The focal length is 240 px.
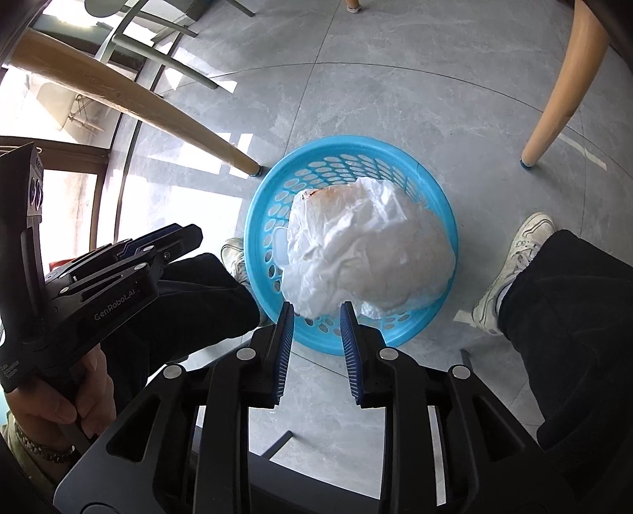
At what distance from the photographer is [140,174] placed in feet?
2.950

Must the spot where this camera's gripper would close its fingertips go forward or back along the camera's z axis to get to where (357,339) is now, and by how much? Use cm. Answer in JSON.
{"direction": "back", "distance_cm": 3.9}

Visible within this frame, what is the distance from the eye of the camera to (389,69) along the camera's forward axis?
467mm

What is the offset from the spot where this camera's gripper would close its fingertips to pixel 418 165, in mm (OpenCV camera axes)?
(111, -128, 108)

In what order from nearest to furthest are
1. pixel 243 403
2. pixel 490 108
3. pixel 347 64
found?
1. pixel 243 403
2. pixel 490 108
3. pixel 347 64

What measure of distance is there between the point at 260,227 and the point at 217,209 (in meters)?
0.417

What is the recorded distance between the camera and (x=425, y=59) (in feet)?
1.403

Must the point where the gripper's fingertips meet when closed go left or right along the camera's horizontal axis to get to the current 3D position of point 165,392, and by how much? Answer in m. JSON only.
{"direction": "left", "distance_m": 0.047}

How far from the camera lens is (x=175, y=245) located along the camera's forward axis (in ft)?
0.460

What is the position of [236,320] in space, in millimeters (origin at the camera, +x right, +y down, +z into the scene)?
(-146, 132, 423)

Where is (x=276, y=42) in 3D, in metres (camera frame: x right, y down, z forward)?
(-0.130, -0.695, 0.590)

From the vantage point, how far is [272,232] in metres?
0.361

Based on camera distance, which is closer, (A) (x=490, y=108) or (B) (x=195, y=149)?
(A) (x=490, y=108)

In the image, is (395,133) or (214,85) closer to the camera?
(395,133)

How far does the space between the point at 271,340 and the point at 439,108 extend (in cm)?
57.9

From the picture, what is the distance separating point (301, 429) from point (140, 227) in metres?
1.035

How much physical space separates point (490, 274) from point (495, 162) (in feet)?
0.793

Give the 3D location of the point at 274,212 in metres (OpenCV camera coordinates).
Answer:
(-0.060, -0.054, 0.351)

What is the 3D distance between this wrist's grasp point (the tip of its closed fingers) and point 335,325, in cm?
22.0

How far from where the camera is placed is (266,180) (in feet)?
1.024

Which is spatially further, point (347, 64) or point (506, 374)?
point (347, 64)

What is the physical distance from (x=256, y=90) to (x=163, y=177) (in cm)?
50.8

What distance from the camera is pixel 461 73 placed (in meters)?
0.396

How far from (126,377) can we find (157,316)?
0.353ft

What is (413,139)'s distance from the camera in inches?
18.32

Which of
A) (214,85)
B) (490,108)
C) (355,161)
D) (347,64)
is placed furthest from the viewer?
(214,85)

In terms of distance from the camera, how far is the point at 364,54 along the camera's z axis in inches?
19.20
